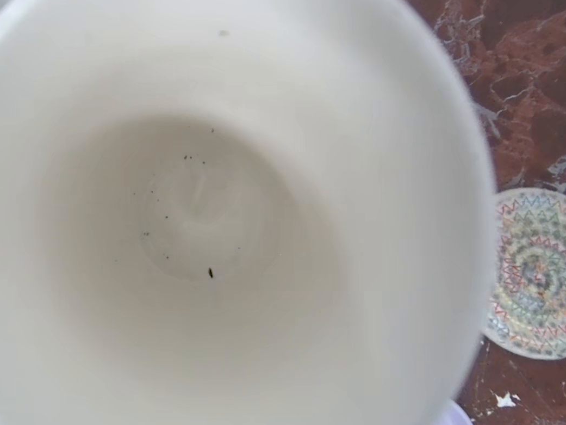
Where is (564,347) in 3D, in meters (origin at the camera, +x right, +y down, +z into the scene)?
(0.177, 0.083, 0.311)

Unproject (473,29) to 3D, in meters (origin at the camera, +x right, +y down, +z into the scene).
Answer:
(0.135, -0.129, 0.325)

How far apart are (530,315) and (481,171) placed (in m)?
0.288

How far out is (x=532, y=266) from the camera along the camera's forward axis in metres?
0.312

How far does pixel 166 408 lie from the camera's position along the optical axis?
72 mm

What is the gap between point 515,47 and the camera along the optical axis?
0.330 m

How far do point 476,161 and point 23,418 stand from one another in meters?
0.076

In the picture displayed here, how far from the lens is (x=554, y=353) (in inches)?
12.17

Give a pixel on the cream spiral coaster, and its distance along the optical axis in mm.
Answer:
[549,275], 315 mm

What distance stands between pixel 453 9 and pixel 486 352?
23.5 centimetres

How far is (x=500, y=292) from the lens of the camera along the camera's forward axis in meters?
0.306

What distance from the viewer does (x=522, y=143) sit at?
325mm

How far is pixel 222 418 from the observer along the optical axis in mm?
74

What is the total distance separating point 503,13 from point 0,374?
1.254ft

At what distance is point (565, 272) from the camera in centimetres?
31.7
